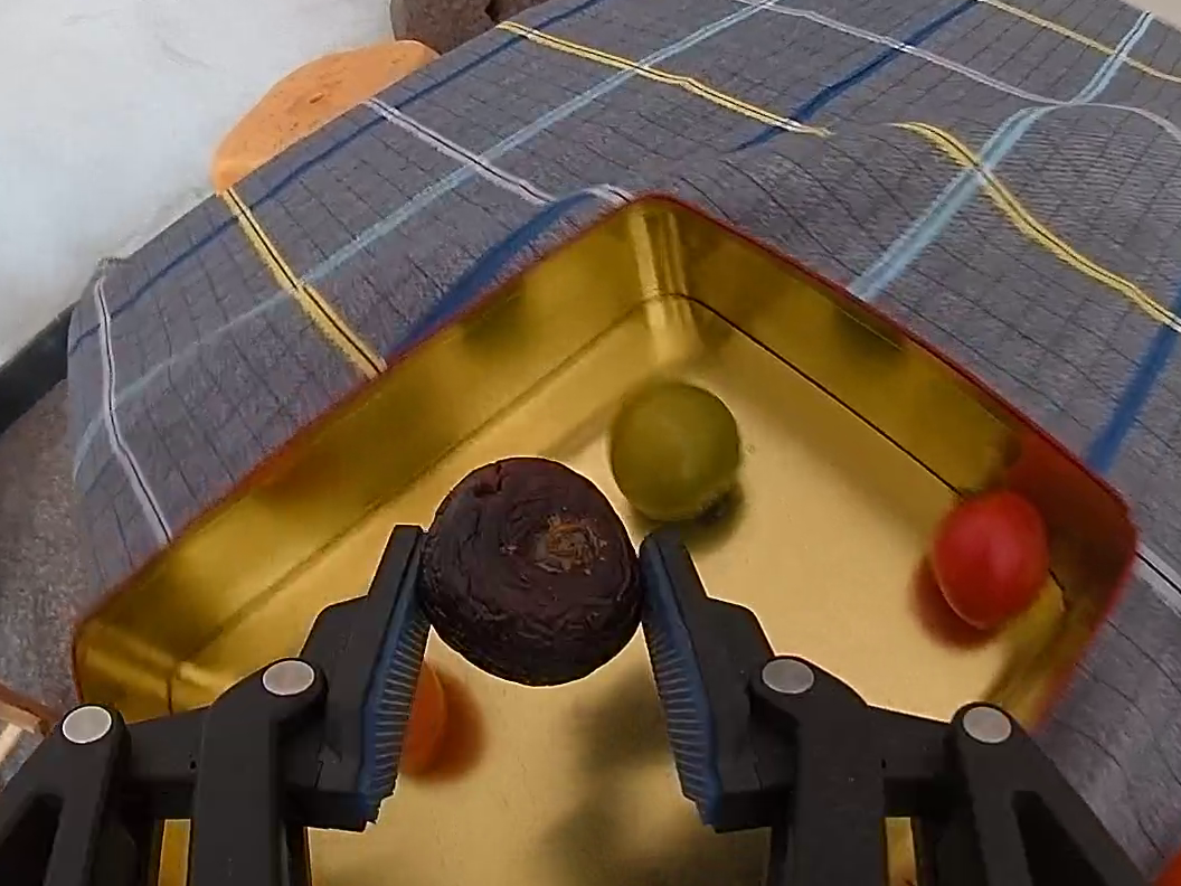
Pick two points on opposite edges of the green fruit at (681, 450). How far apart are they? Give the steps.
True span ~ 3.6 cm
Edge pixels: (609, 454), (743, 448)
Span in pixels = sqrt((743 - 609)**2 + (454 - 448)**2) = 134 px
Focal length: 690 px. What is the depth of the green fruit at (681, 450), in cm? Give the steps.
Depth = focal length * true span / span in pixels = 690 * 3.6 / 134 = 18.5 cm
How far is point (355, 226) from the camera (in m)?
0.332
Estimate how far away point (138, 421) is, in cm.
26.6
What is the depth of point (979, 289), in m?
0.205
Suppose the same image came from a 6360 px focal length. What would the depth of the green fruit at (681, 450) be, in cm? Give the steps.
Depth = focal length * true span / span in pixels = 6360 * 3.6 / 134 = 170.9 cm
